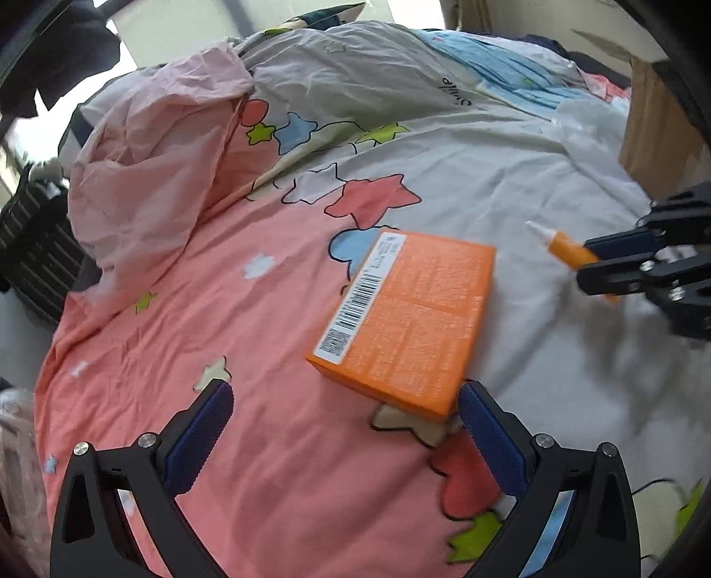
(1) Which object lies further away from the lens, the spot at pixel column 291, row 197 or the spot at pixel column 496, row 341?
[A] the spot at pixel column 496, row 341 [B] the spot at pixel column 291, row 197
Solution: B
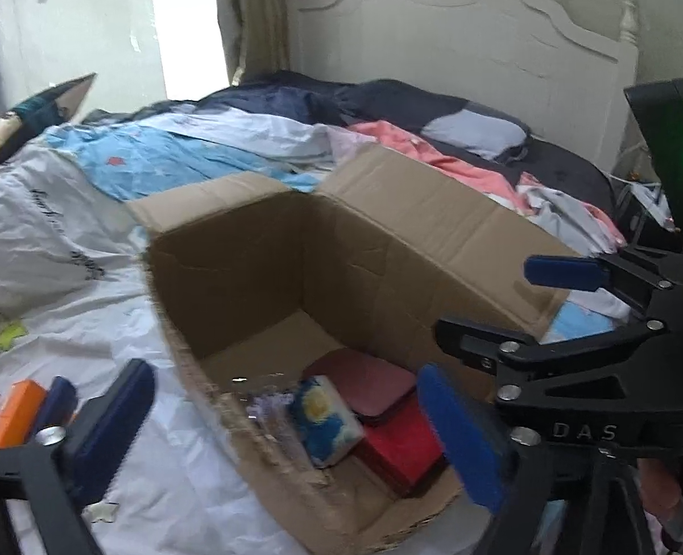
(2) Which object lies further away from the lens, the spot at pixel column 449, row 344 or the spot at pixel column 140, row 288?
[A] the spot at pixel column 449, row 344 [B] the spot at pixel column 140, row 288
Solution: B
